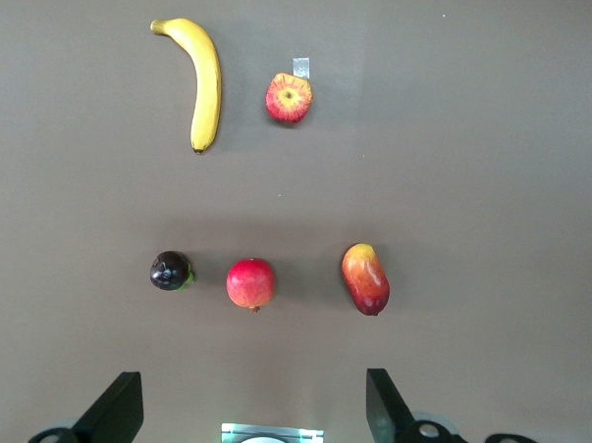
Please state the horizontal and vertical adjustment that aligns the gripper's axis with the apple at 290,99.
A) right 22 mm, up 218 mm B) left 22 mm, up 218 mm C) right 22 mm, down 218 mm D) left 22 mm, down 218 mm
A) right 22 mm, up 218 mm
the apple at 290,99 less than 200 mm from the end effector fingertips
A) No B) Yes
A) No
